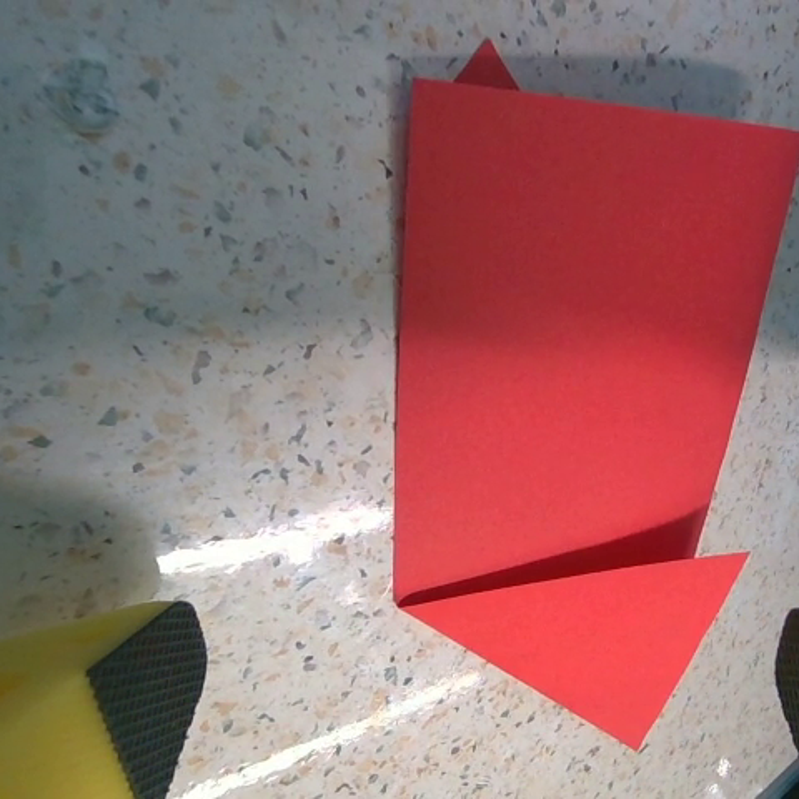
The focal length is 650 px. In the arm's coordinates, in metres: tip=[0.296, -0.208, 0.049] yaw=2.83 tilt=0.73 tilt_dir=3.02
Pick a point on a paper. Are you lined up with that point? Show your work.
Paper: at (591, 242)
Where the gripper would land if lowered straight down: (350, 528)
Error right in the picture ≈ 0.055 m
Error up in the picture ≈ 0.049 m
Picture right, in the arm's axes = (cos(yaw), sin(yaw)) = (cos(2.83), sin(2.83)) = (-0.952, 0.307)
Picture up, in the arm's axes = (-sin(yaw), cos(yaw)) = (-0.307, -0.952)
Move = error right × picture right + error up × picture up = 0.055 × (-0.952, 0.307) + 0.049 × (-0.307, -0.952) = (-0.067, -0.030) m
Goal = tip + move = (0.296, -0.208) + (-0.067, -0.030) = (0.229, -0.238) m
Distance to move = √((-0.067)² + (-0.030)²) = 0.073 m
Lined up (within 0.02 m)? 0.073 ≥ 0.02, so no
